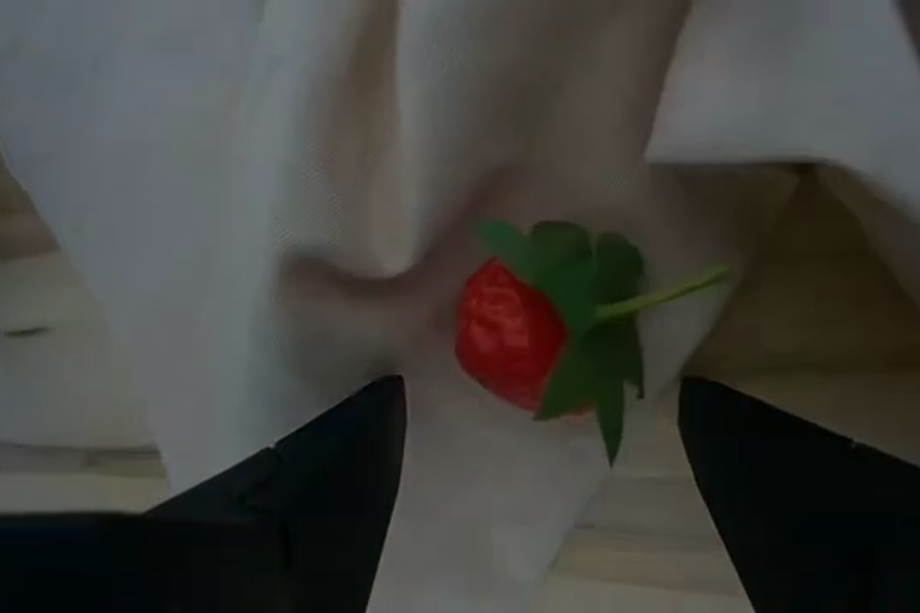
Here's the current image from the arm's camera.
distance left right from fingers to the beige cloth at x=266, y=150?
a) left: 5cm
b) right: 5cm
a
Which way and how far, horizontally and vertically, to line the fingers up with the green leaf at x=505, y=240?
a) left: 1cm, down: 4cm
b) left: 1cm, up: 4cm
b
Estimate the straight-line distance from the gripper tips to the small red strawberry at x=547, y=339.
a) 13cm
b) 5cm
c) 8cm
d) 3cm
d
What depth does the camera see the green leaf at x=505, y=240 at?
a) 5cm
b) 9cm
b
